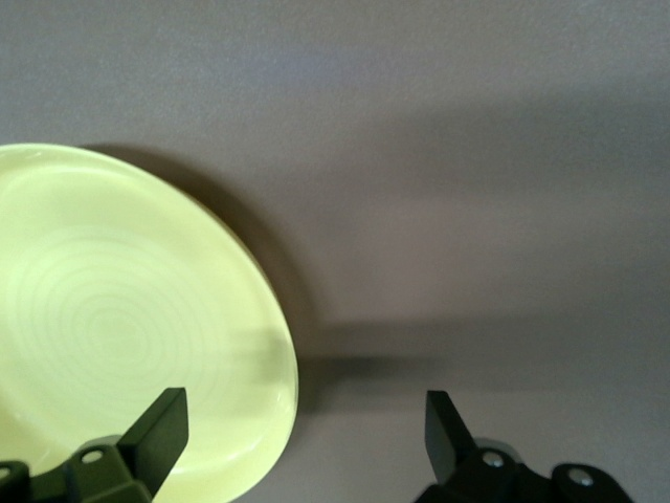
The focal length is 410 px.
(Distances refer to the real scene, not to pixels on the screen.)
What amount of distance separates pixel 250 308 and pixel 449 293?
0.082m

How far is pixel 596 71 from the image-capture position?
0.129 metres

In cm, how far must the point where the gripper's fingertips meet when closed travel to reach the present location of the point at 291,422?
2.2

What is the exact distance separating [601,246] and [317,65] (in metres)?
0.122

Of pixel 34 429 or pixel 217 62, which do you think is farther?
pixel 34 429

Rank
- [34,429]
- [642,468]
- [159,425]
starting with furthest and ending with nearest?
1. [34,429]
2. [642,468]
3. [159,425]

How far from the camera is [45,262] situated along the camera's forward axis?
7.04 inches

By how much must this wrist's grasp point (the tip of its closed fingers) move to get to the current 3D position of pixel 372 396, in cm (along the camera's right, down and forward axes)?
(2.6, 0.5, 2.0)

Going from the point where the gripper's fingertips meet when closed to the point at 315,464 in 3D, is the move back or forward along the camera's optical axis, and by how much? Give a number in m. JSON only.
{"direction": "forward", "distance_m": 0.038}

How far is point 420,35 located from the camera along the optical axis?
132 millimetres

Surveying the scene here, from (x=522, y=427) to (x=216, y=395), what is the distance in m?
0.141

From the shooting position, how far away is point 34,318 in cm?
19.1

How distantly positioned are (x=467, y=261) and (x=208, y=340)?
4.58 inches

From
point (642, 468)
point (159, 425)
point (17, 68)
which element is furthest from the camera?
point (642, 468)

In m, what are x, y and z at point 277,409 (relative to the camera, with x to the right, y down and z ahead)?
(-0.027, 0.070, 0.182)

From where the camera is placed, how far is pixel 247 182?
15.7 centimetres

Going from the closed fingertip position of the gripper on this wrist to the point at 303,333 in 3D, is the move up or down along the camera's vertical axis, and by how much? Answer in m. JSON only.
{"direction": "up", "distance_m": 0.025}

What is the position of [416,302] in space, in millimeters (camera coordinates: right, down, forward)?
(32, 20, 165)

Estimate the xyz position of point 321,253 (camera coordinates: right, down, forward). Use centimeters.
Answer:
(-0.6, 0.0, 16.3)

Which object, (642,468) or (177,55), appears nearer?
(177,55)

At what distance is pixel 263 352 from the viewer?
177mm

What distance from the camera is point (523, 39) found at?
0.423ft

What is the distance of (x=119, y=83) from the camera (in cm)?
15.0

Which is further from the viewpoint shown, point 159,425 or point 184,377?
point 184,377

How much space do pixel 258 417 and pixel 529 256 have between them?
13.8 centimetres

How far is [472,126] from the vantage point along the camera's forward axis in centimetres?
14.0
